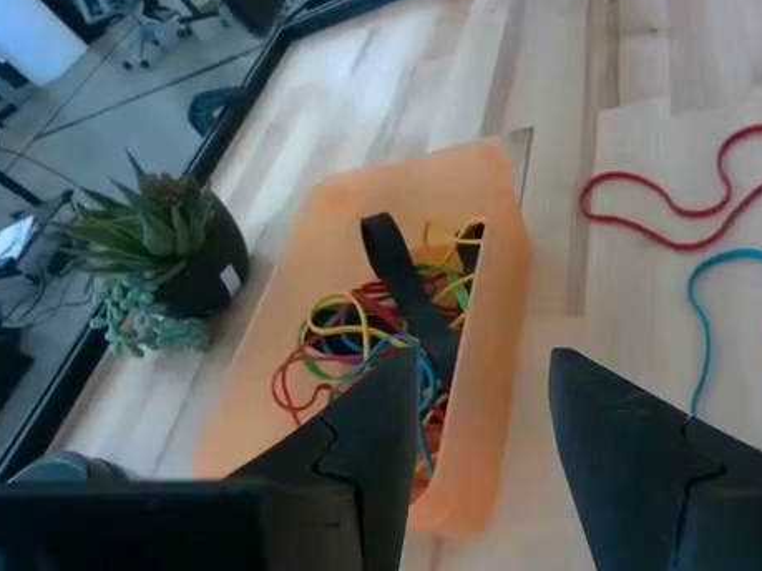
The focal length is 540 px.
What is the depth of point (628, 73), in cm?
35.8
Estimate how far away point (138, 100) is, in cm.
359.2
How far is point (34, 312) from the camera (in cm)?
255.6
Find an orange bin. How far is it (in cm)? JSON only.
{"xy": [449, 188], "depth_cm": 30.5}
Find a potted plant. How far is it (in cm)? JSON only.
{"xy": [160, 244], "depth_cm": 34.1}
